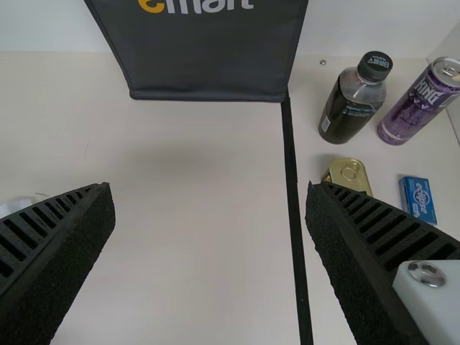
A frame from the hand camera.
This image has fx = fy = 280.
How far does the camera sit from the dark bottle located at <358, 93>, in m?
Approximately 0.395 m.
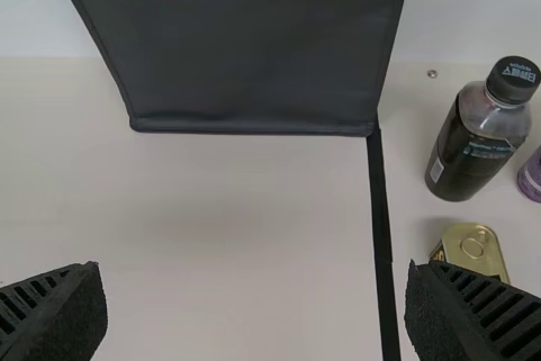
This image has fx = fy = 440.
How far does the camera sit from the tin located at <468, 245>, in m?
Approximately 0.432 m.
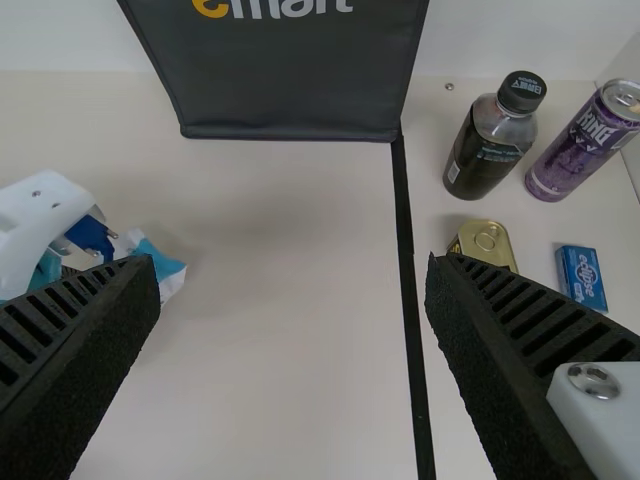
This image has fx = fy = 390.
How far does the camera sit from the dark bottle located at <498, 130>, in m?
Approximately 0.395 m.
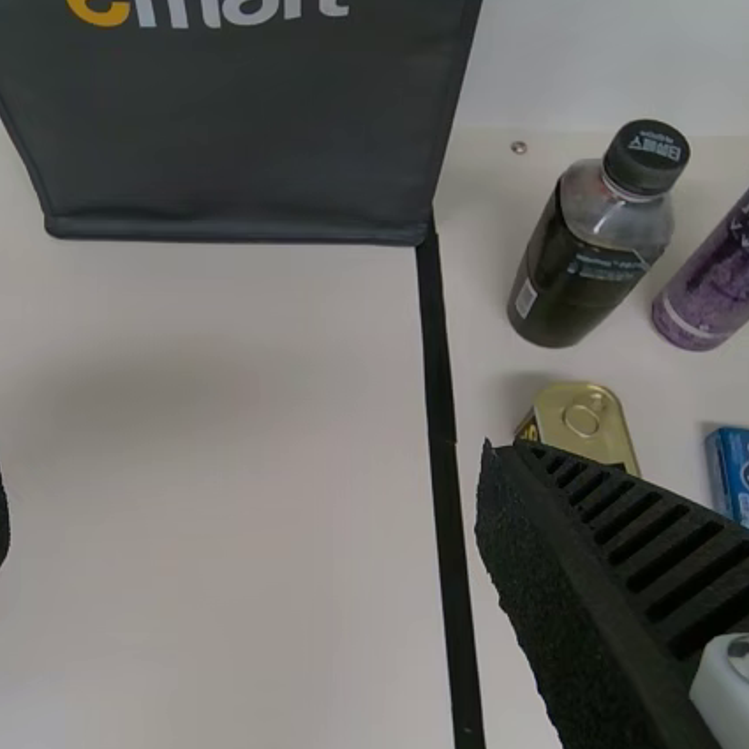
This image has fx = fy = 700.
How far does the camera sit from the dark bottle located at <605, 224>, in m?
Approximately 0.395 m.
